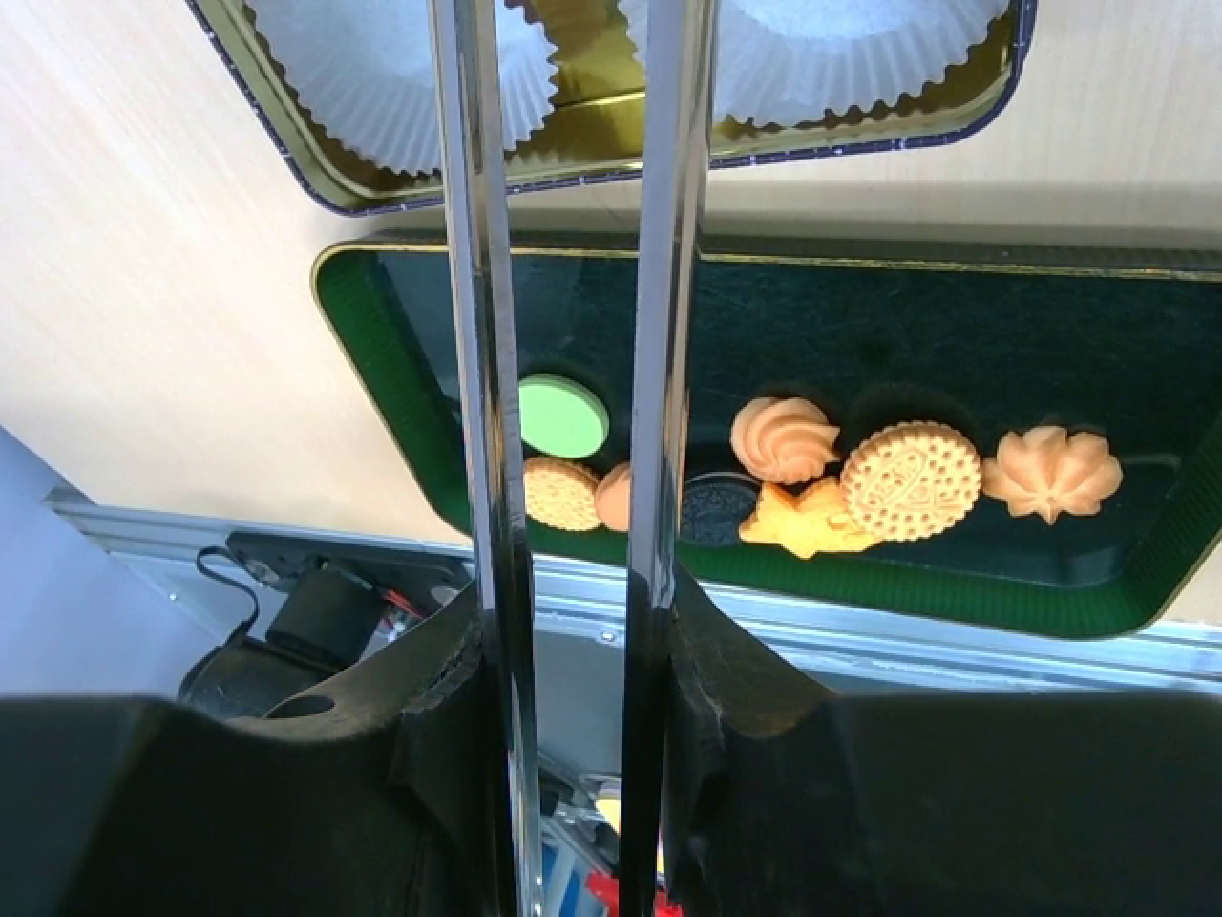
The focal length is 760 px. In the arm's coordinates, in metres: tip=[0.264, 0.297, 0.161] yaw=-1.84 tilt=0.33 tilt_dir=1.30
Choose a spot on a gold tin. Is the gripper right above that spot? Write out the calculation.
Gold tin: at (587, 142)
Going straight down, the gripper lands at: (724, 242)
Error right in the picture: about -0.034 m
Error up in the picture: about 0.033 m
Picture right, in the arm's axes = (cos(yaw), sin(yaw)) = (cos(-1.84), sin(-1.84)) = (-0.266, -0.964)
Picture up, in the arm's axes = (-sin(yaw), cos(yaw)) = (0.964, -0.266)
Move = error right * picture right + error up * picture up = -0.034 * (-0.266, -0.964) + 0.033 * (0.964, -0.266) = (0.041, 0.024) m
Target = tip + move = (0.264, 0.297) + (0.041, 0.024) = (0.305, 0.321) m
Distance to move = sqrt(0.041^2 + 0.024^2) = 0.048 m
Lined up (within 0.02 m)? 0.048 >= 0.02, so no
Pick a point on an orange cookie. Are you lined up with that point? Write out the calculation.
Orange cookie: at (909, 478)
Going straight down, the gripper lands at: (724, 242)
Error right in the picture: about 0.075 m
Error up in the picture: about -0.082 m
Picture right, in the arm's axes = (cos(yaw), sin(yaw)) = (cos(-1.84), sin(-1.84)) = (-0.266, -0.964)
Picture up, in the arm's axes = (-sin(yaw), cos(yaw)) = (0.964, -0.266)
Move = error right * picture right + error up * picture up = 0.075 * (-0.266, -0.964) + (-0.082) * (0.964, -0.266) = (-0.099, -0.050) m
Target = tip + move = (0.264, 0.297) + (-0.099, -0.050) = (0.165, 0.247) m
Distance to move = sqrt((-0.099)^2 + (-0.050)^2) = 0.111 m
Lined up (within 0.02 m)? 0.111 >= 0.02, so no
